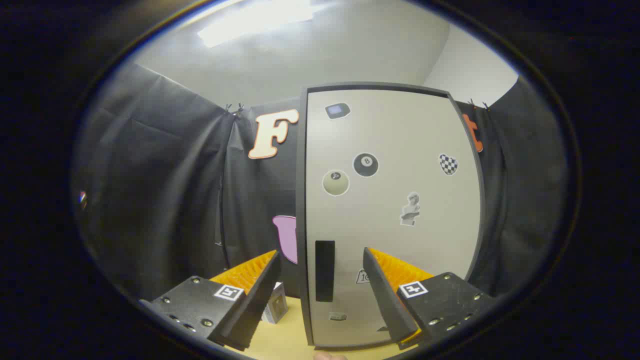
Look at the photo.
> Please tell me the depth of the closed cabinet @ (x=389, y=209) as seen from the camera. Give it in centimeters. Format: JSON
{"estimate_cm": 24.6}
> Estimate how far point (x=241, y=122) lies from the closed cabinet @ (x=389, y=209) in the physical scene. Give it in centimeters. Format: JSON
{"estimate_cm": 102.3}
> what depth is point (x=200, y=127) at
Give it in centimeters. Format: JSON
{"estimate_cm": 66.0}
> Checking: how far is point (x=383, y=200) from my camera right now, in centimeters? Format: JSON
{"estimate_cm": 25.0}
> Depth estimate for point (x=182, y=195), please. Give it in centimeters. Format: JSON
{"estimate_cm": 58.4}
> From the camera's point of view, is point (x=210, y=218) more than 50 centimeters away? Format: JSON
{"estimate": true}
